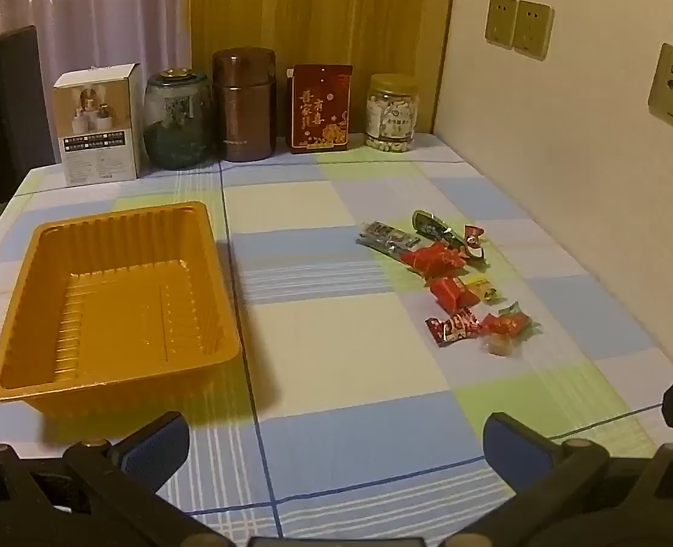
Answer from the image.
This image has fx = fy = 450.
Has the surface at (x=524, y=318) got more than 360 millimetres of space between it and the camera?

Yes.

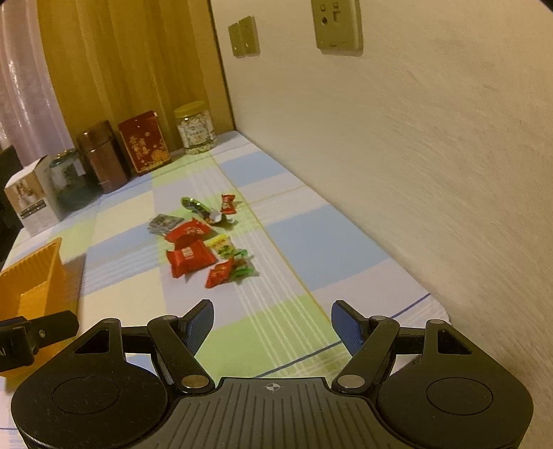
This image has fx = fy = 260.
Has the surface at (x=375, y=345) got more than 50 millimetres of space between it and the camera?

Yes.

